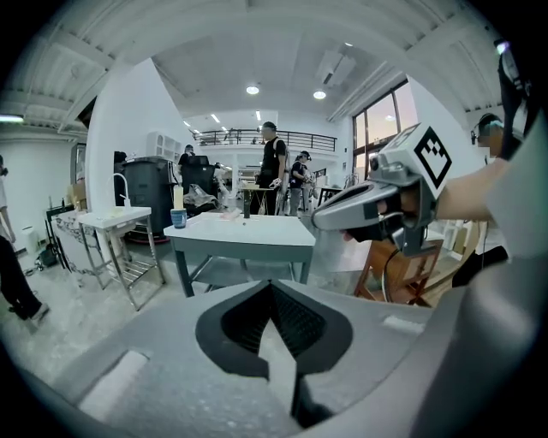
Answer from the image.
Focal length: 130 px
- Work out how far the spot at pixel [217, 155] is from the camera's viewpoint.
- about 232 inches
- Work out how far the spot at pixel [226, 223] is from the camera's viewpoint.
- about 29 inches
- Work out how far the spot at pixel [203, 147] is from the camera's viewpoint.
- about 219 inches
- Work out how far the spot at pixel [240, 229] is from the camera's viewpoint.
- about 26 inches
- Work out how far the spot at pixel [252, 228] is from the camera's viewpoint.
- about 27 inches
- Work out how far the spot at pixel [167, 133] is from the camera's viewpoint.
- about 90 inches
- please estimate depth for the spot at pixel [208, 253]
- about 22 inches
